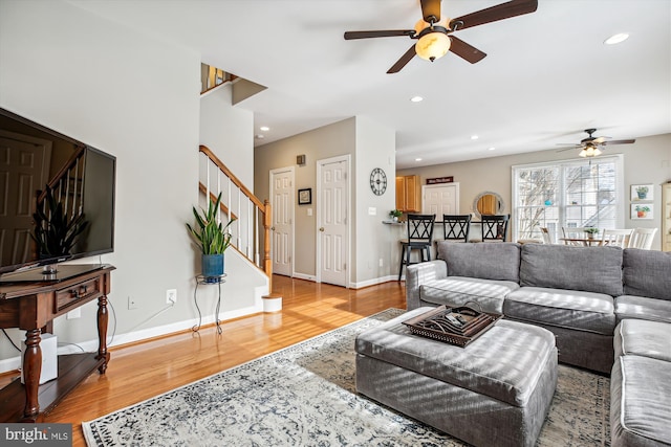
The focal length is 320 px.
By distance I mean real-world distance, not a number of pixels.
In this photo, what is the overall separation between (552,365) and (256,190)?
5873 millimetres

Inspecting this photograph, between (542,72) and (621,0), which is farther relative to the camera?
(542,72)

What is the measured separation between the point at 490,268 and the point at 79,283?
329 centimetres

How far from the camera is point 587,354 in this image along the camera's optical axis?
2.14 m

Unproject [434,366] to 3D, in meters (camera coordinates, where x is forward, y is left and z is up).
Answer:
(1.51, -0.47, -0.69)

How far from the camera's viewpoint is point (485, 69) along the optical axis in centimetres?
339

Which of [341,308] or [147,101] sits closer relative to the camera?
[147,101]

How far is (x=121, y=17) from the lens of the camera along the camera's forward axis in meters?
2.56

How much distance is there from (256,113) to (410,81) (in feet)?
7.60

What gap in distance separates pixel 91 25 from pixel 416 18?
2.60 metres

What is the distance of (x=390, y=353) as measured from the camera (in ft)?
5.47

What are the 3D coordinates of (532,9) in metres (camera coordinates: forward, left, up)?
(1.98, -1.23, 1.34)

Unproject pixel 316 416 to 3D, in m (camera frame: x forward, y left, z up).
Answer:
(1.64, 0.10, -1.00)

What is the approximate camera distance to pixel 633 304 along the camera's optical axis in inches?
86.6

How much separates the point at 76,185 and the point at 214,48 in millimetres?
1840

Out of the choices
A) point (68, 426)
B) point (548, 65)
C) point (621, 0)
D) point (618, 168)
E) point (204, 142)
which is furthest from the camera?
point (618, 168)

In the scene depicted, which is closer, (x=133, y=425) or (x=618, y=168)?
(x=133, y=425)

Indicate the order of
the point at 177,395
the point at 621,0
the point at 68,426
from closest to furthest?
1. the point at 68,426
2. the point at 177,395
3. the point at 621,0

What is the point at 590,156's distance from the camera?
596 cm

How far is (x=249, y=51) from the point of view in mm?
3035

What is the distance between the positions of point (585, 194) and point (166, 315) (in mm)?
7906

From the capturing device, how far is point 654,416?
3.27 ft

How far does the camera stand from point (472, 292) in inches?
106
